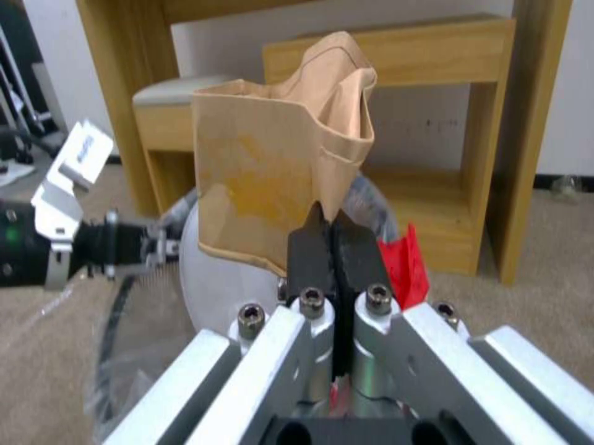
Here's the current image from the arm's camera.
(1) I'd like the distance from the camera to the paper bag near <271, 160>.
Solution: approx. 154 millimetres
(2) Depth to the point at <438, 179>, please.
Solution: approx. 1098 millimetres
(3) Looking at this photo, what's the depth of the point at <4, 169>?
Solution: approx. 2268 millimetres
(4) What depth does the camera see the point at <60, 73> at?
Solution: approx. 1931 millimetres
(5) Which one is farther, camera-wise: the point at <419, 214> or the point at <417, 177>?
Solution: the point at <417, 177>
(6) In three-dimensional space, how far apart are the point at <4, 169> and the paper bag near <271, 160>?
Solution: approx. 3064 millimetres
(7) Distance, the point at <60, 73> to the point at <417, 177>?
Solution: approx. 2212 millimetres
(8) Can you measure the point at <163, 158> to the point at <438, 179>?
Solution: approx. 1044 millimetres
